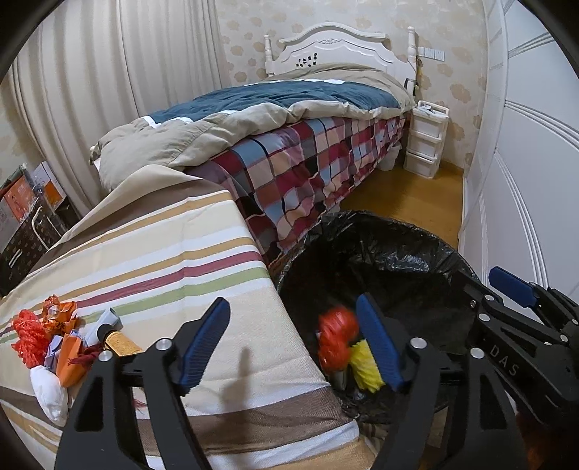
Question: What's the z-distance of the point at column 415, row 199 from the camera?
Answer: That's 49.7 in.

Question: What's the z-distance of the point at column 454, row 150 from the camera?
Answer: That's 54.9 in.

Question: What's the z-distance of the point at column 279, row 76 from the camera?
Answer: That's 64.4 in.

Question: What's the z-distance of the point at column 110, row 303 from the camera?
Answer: That's 6.1 in.

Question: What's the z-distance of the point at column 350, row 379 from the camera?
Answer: That's 9.7 in.

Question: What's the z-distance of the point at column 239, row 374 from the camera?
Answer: That's 4.6 in.

